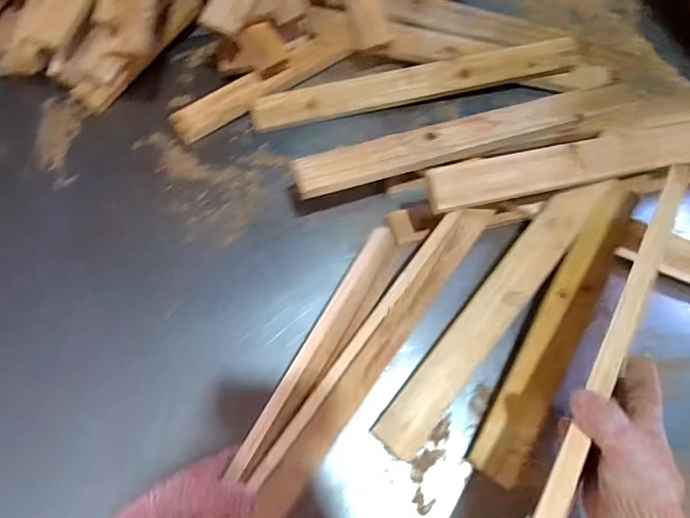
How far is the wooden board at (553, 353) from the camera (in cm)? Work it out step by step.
Edges: (619, 185), (488, 478)
True span ≈ 37.3 cm
Span in pixels = √((619 - 488)² + (478 - 185)²) = 321 px
Focal length ≈ 450 px
Distance = focal length · true span / span in pixels = 450 · 37.3 / 321 = 52.3 cm
